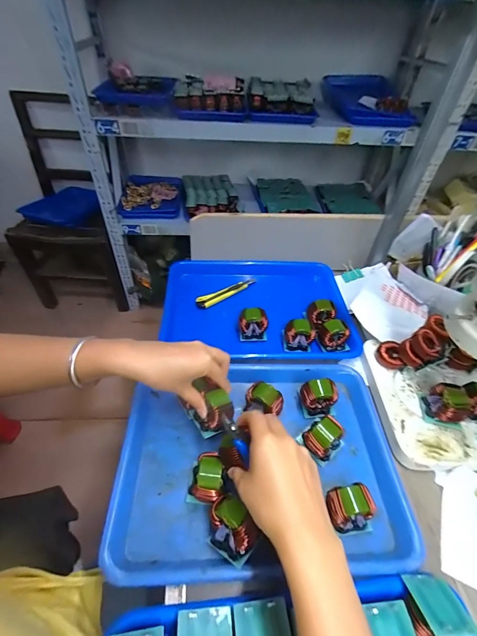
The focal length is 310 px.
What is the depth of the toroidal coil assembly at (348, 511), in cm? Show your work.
Edges: (349, 485), (359, 532)
Physical size parallel to the image plane: about 5.3 cm
Apparent size = sqrt((359 - 349)^2 + (532 - 485)^2) = 48 px
Depth = focal length * physical size / apparent size = 310 * 5.3 / 48 = 34.2 cm
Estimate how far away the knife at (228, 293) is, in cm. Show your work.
Edges: (195, 304), (254, 282)
Physical size parallel to the image plane: about 12.3 cm
Apparent size = sqrt((254 - 195)^2 + (304 - 282)^2) = 63 px
Depth = focal length * physical size / apparent size = 310 * 12.3 / 63 = 60.5 cm
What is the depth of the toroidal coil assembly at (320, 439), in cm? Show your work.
Edges: (309, 452), (339, 423)
Physical size parallel to the image plane: about 5.3 cm
Apparent size = sqrt((339 - 309)^2 + (452 - 423)^2) = 42 px
Depth = focal length * physical size / apparent size = 310 * 5.3 / 42 = 39.1 cm
